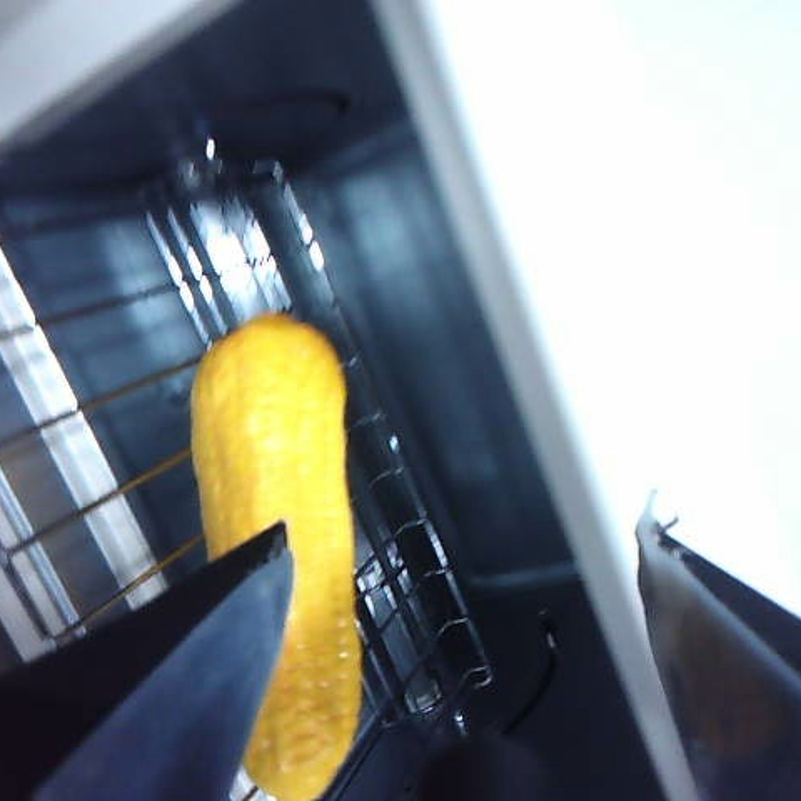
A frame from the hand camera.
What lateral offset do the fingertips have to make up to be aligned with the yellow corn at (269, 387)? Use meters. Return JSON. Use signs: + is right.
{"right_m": -0.055}
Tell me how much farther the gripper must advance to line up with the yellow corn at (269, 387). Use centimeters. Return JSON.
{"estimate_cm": 7.8}
